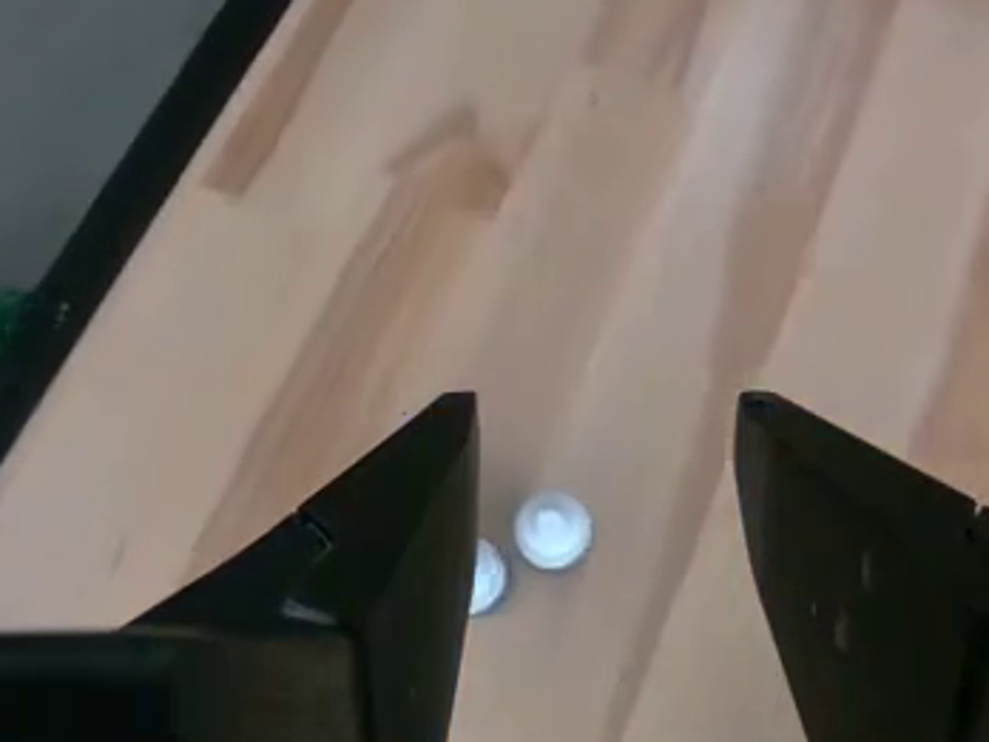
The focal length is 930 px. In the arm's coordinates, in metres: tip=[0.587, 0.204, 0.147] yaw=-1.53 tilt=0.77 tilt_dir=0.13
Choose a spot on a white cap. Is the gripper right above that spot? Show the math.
White cap: pixel (552, 515)
Going straight down, the gripper lands at: (626, 578)
Gap right in the picture ~ -0.016 m
Gap up in the picture ~ 0.009 m
Picture right, in the arm's axes = (cos(yaw), sin(yaw)) = (cos(-1.53), sin(-1.53)) = (0.041, -0.999)
Picture up, in the arm's axes = (-sin(yaw), cos(yaw)) = (0.999, 0.041)
Move = gap right * picture right + gap up * picture up = -0.016 * (0.041, -0.999) + 0.009 * (0.999, 0.041) = (0.008, 0.016) m
Goal = tip + move = (0.587, 0.204) + (0.008, 0.016) = (0.595, 0.220) m
Distance to move = sqrt(0.008**2 + 0.016**2) = 0.018 m
Lined up (within 0.02 m)? 0.018 < 0.02, so yes
